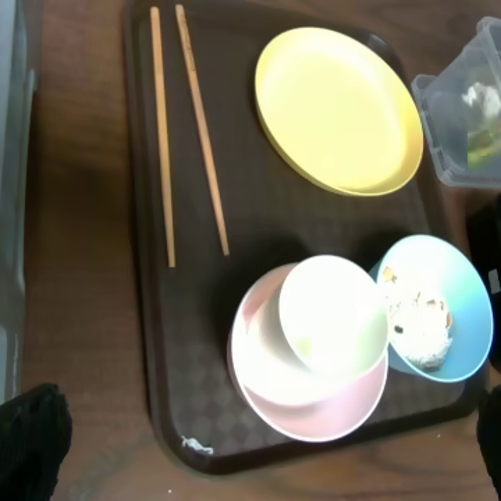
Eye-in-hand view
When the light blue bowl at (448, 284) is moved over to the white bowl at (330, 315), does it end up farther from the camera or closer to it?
closer

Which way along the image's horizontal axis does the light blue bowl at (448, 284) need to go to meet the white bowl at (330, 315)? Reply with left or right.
left

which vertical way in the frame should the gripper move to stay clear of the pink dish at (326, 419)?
up

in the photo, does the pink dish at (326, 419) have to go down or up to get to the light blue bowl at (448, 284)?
up

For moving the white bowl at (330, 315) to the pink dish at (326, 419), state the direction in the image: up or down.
down

